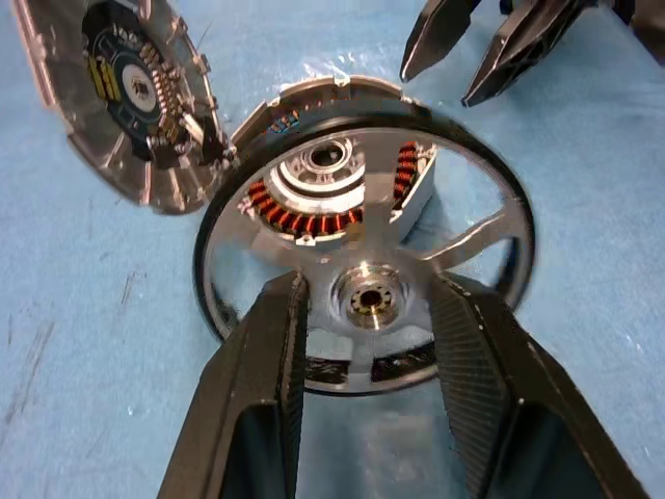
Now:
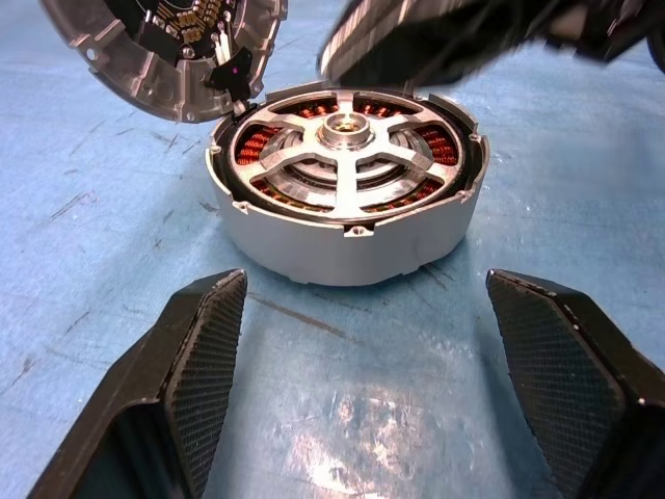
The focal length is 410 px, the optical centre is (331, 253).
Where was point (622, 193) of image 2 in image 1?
[565, 128]
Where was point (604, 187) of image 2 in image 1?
[550, 125]
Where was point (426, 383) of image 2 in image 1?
hidden
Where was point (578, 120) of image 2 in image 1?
hidden
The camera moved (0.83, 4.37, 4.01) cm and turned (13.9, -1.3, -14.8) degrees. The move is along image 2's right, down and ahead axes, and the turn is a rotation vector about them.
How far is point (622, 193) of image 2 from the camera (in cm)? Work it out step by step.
Match in image 1: (565, 128)
Lens distortion: small
Without the rotation = (565, 128) rotated by (-13.9, 1.3, 14.8) degrees = (583, 292)
Disparity in y = 292 - 193 = 99 px
Pixels from centre = 292 - 253 = 39 px
Depth = (focal length * move down - pixels from centre * move ahead) / disparity = (410 * 4.37 - 39 * 4.01) / 99 = (1791.7 - 156.39) / 99 = 1635.31 / 99 = 16.5 cm
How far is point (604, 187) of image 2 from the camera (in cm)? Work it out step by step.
Match in image 1: (550, 125)
Lens distortion: small
Without the rotation = (550, 125) rotated by (-13.9, 1.3, 14.8) degrees = (568, 286)
Disparity in y = 286 - 187 = 99 px
Pixels from centre = 286 - 253 = 33 px
Depth = (focal length * move down - pixels from centre * move ahead) / disparity = (410 * 4.37 - 33 * 4.01) / 99 = (1791.7 - 132.33) / 99 = 1659.37 / 99 = 16.8 cm
